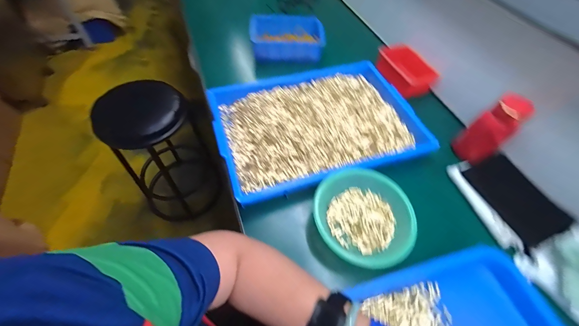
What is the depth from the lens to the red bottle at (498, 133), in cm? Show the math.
Opposite edges: (459, 159), (525, 97)
True span across the line of sight ≈ 17.9 cm
Span in the image = √((525 - 459)² + (159 - 97)²) = 91 px
Focal length ≈ 250 px
Depth = focal length × true span / span in the image = 250 × 17.9 / 91 = 49.2 cm
